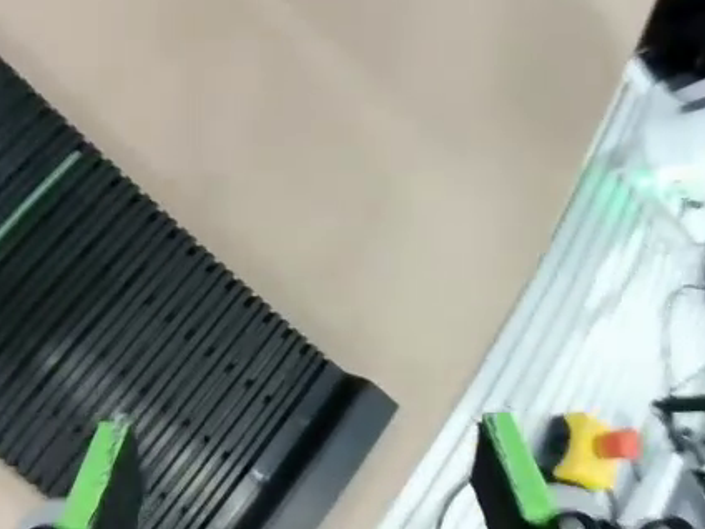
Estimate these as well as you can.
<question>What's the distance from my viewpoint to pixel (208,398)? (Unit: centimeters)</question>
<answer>35.1</answer>
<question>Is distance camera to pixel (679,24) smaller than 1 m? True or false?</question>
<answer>false</answer>
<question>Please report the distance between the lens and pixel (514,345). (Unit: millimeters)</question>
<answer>691</answer>
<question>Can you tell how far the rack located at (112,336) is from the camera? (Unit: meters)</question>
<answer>0.331</answer>
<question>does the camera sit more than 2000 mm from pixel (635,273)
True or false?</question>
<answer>false</answer>
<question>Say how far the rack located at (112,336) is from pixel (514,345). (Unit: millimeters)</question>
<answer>492</answer>
